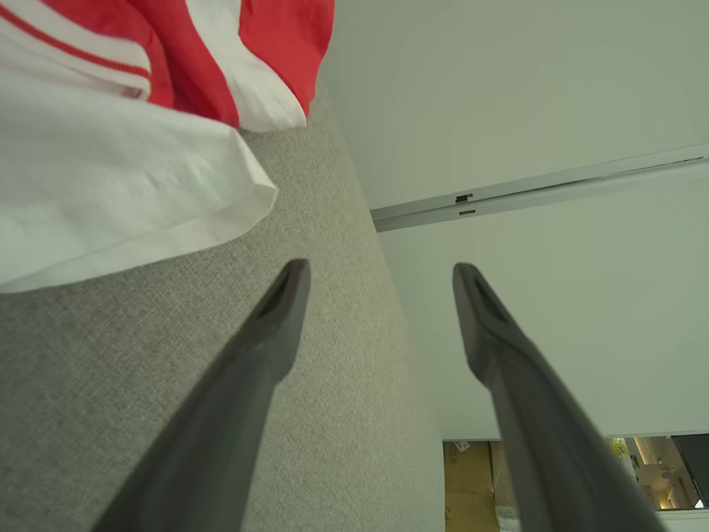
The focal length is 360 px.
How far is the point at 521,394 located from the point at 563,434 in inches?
0.41

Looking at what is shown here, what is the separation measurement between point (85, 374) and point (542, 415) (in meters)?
0.13

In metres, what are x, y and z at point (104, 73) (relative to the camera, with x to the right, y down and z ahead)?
(-0.056, -0.043, 0.078)

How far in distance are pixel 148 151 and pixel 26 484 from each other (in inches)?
3.88

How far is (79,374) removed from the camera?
0.12 metres

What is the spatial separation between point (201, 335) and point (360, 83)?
0.54 m

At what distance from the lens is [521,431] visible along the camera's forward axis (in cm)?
6.7

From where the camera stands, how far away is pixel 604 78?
0.49 m

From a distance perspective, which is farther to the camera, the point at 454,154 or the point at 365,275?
the point at 454,154

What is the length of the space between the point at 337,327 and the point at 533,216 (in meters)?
0.53

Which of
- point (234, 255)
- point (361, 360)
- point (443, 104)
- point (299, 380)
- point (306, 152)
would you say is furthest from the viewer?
point (443, 104)

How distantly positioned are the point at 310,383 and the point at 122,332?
13.0 cm

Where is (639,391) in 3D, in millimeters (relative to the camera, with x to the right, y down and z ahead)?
(718, 317, 861)

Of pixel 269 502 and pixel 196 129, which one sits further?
pixel 269 502

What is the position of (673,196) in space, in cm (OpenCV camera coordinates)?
(54.2, -11.7, 56.8)

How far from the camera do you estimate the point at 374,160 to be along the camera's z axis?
67.6 cm

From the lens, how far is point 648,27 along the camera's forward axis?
441mm

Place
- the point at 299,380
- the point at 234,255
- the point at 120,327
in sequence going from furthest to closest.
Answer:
the point at 299,380, the point at 234,255, the point at 120,327

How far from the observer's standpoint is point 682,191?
55.9cm

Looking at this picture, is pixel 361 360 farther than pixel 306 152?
Yes

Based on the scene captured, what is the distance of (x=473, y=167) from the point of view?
636mm

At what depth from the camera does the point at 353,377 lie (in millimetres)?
297

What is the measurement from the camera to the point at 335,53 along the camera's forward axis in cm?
55.6
